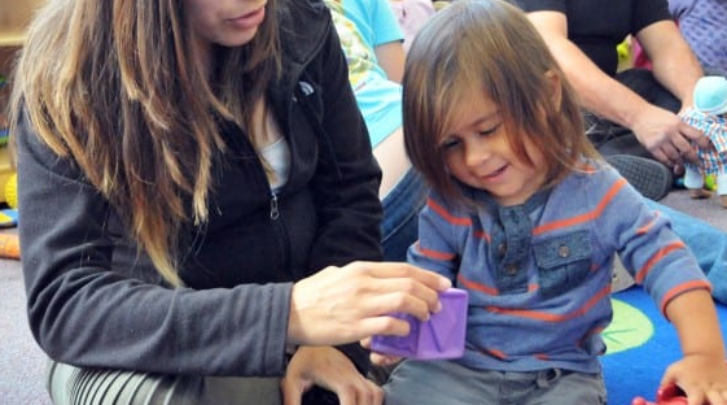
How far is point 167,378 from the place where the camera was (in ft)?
3.79

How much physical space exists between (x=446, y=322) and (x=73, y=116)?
1.39ft

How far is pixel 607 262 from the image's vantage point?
4.08 feet

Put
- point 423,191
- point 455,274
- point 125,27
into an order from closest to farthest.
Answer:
1. point 125,27
2. point 455,274
3. point 423,191

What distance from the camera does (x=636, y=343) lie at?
172 cm

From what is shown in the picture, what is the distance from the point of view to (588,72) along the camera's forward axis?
232 cm

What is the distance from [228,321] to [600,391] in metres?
0.44

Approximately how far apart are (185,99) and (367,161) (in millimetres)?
322

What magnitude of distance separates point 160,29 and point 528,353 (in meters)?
0.52

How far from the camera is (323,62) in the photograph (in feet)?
4.42

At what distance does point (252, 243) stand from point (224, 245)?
3cm

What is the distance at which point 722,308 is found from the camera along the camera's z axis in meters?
1.87

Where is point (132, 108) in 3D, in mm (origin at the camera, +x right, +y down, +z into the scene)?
(-228, -93, 1124)

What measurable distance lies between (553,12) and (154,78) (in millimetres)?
1353

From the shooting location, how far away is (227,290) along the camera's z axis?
43.5 inches

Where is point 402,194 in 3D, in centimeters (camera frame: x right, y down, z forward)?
(6, -1, 168)

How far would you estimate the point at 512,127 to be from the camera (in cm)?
120

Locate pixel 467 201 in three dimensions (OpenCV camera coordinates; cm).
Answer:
(11, 0, 125)

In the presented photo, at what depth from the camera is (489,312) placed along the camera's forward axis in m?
1.26

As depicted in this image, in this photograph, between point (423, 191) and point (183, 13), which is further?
point (423, 191)

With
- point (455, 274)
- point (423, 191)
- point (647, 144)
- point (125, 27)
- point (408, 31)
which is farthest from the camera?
point (408, 31)

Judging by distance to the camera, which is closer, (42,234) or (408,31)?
(42,234)

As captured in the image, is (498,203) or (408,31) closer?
(498,203)
